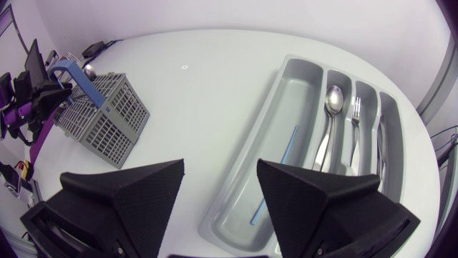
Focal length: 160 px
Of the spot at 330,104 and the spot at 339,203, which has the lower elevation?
spot at 330,104
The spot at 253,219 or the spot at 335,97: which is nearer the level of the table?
spot at 253,219
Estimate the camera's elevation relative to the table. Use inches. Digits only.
9.4
